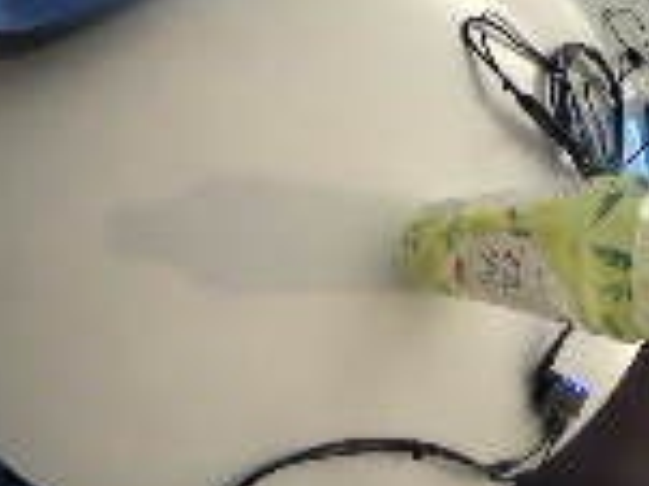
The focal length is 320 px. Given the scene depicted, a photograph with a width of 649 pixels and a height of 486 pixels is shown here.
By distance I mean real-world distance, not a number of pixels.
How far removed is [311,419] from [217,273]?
113 mm

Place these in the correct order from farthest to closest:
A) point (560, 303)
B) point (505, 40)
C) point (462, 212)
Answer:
point (505, 40) → point (462, 212) → point (560, 303)

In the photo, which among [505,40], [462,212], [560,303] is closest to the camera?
[560,303]

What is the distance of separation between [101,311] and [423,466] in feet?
0.855

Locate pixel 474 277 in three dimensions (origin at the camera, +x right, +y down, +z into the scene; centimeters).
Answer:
(7.9, 1.7, 15.9)

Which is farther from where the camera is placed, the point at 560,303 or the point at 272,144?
the point at 272,144

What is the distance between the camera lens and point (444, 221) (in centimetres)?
18.7

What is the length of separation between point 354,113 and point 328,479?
25.9 centimetres

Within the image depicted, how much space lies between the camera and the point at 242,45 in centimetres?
19.4

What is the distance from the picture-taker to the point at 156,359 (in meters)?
0.179

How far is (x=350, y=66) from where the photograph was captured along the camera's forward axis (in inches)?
8.34

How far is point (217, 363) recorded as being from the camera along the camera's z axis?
0.188 m

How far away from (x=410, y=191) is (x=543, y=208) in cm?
11.1

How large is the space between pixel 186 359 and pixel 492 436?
0.267 m

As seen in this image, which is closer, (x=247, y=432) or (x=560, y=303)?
(x=560, y=303)

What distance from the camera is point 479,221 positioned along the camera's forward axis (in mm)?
159

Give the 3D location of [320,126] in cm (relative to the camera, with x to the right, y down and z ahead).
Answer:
(-0.4, -7.5, 20.7)

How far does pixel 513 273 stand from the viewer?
131 millimetres

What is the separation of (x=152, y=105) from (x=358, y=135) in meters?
0.131

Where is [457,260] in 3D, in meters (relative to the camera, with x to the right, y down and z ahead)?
(0.074, 0.009, 0.170)

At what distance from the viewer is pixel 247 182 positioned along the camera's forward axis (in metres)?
0.196

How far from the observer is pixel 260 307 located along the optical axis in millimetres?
196
